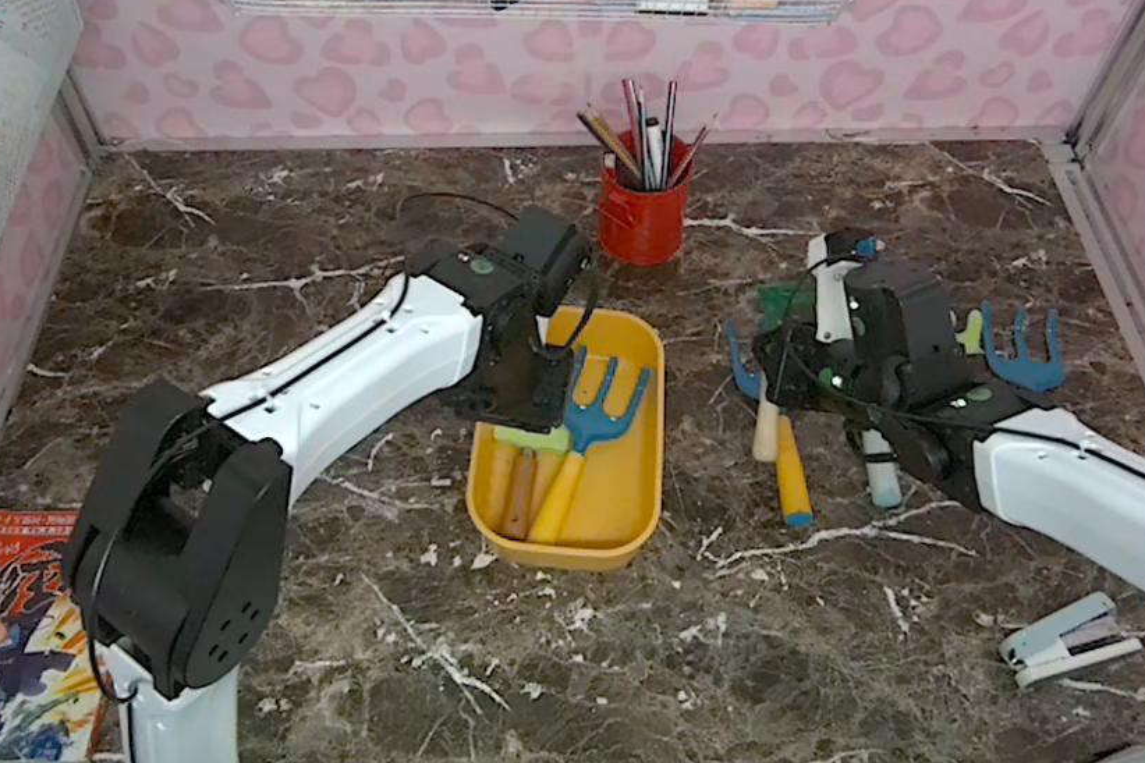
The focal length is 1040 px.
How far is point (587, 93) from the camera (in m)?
1.234
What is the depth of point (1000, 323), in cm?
106.7
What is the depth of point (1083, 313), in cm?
107.2
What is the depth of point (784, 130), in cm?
126.9
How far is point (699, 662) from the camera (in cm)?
85.4
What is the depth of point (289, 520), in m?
0.506
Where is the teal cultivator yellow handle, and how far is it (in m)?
(1024, 368), 1.037 m
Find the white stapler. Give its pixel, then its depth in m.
(1088, 634), 0.847 m
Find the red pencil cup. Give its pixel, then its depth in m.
(641, 205), 1.071 m
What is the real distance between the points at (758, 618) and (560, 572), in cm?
17.1
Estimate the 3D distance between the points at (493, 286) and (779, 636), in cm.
43.1
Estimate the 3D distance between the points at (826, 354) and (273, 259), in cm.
61.0
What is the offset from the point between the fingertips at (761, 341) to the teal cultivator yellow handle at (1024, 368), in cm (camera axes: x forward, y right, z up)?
12.4, 28.9, -4.0
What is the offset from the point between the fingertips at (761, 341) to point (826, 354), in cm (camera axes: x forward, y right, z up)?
-11.1, 2.6, 0.2
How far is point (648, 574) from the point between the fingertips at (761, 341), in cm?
22.4
